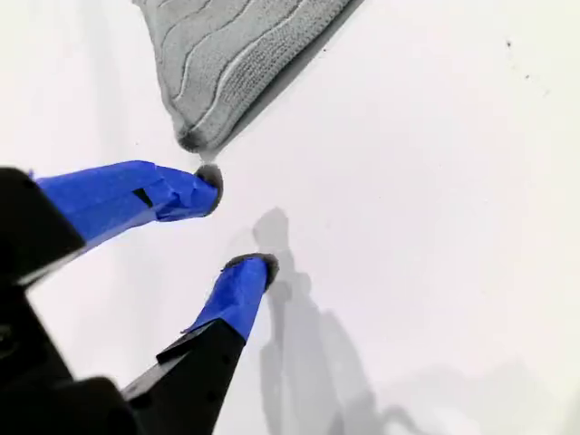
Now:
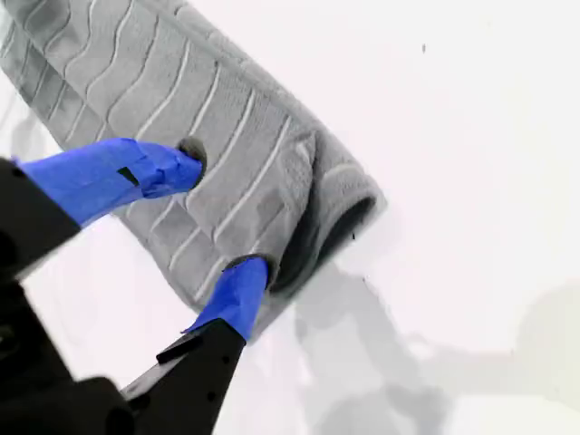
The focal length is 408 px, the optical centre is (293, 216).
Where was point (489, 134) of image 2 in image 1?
out of view
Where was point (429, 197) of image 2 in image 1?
out of view
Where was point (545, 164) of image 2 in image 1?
out of view
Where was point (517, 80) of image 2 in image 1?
out of view
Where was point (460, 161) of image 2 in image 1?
out of view
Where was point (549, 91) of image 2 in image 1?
out of view
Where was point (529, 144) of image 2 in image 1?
out of view
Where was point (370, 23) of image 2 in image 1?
out of view
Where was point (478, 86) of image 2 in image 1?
out of view
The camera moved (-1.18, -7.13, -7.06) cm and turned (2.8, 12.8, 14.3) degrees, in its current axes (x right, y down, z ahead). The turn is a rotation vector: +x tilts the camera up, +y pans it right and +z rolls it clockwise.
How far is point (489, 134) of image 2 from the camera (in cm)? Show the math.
In image 1: out of view, so can't triangulate
Depth by eye ≈ 15.6 cm
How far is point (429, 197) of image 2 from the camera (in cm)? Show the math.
In image 1: out of view, so can't triangulate
Depth by eye ≈ 16.8 cm
